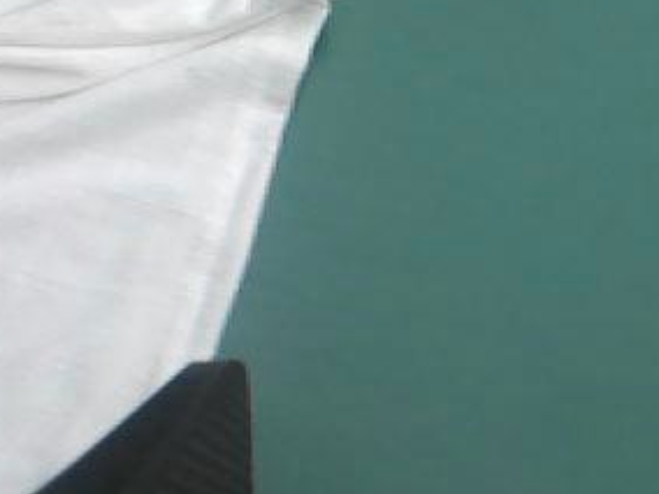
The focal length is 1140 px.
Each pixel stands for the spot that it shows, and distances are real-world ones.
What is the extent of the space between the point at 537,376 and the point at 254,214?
0.400 feet

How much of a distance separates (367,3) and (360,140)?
0.199 ft

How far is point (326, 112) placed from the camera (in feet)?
1.473

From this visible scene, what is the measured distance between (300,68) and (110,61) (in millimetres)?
69

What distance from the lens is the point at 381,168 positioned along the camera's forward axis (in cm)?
44.6

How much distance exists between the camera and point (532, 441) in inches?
16.69

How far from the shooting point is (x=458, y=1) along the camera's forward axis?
0.470 meters

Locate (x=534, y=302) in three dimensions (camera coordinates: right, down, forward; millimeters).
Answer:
(79, 22, 439)

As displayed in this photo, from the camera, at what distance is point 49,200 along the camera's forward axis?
0.404 meters

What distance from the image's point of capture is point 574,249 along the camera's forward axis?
17.59 inches

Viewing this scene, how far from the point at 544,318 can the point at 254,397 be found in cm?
11.2

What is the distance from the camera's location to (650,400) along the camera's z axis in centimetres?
43.4

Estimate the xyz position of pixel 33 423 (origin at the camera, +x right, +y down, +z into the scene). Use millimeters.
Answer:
(-93, 55, 391)

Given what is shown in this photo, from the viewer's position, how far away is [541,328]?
436 mm

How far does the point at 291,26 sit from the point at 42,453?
6.99 inches

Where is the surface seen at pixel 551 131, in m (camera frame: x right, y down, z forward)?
(0.090, -0.047, 0.459)

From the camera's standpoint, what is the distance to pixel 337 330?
0.426m

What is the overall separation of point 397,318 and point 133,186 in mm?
106
